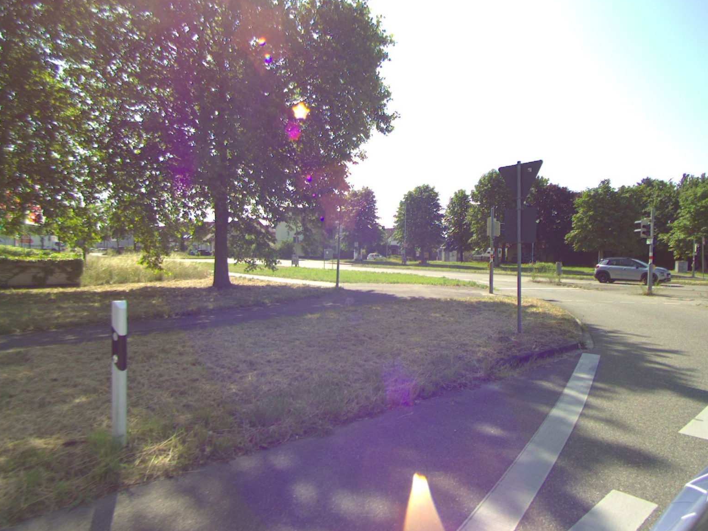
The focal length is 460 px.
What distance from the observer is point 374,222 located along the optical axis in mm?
69447

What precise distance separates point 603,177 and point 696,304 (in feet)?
134

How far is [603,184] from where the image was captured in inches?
2021

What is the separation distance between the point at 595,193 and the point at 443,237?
64.9ft

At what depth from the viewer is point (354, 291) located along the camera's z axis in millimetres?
18972

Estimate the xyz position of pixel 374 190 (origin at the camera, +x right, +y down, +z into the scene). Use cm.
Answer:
(314, -1114, 7062)

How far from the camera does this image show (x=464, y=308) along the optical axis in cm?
1264

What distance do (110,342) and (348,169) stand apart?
15.0 meters

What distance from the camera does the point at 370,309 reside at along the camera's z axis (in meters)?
11.8

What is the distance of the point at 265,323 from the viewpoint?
32.0 feet

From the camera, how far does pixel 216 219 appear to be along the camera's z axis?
19.7 m

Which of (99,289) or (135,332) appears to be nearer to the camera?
(135,332)

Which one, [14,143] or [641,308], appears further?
[14,143]

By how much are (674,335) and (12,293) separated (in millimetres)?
21590

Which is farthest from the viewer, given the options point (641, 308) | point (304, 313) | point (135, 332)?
point (641, 308)

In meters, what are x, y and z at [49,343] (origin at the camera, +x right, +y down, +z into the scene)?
(-5.29, 1.30, 7.72)

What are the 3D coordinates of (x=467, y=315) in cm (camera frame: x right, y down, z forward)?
(260, 110, 1065)

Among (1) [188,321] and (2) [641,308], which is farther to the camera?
(2) [641,308]

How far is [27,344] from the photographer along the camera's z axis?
769cm

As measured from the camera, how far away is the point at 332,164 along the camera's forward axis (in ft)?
57.4

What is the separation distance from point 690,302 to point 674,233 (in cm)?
4506

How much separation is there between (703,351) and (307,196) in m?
15.4

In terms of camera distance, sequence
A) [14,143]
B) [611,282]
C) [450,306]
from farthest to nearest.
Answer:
[611,282] > [14,143] > [450,306]
